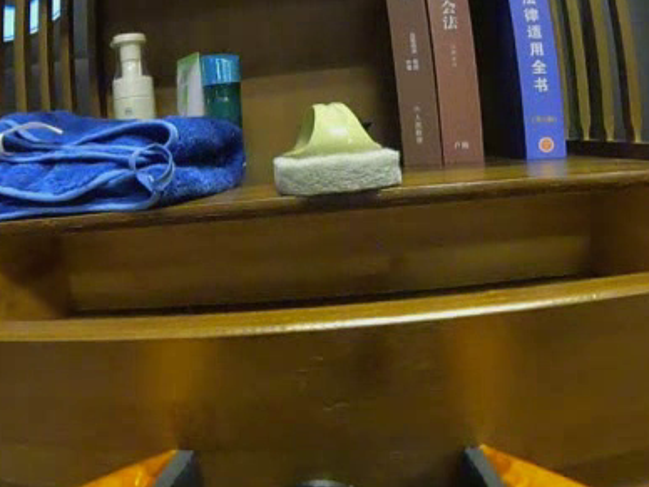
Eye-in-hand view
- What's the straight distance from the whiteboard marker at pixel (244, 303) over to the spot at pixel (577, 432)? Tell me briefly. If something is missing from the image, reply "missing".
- missing
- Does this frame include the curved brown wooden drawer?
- Yes
